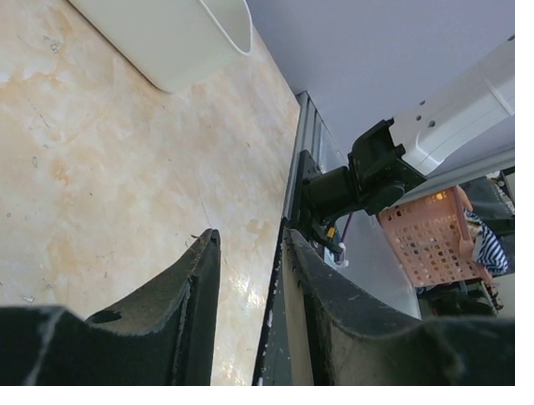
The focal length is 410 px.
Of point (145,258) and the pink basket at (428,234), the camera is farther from the pink basket at (428,234).
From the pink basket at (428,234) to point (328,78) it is 0.42 metres.
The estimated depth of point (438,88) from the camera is 0.76 metres.
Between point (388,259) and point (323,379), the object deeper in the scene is point (388,259).
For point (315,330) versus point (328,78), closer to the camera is point (315,330).
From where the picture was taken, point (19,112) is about 0.21 metres away.
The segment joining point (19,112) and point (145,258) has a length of 0.11 metres.
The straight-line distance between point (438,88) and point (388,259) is 0.37 metres.
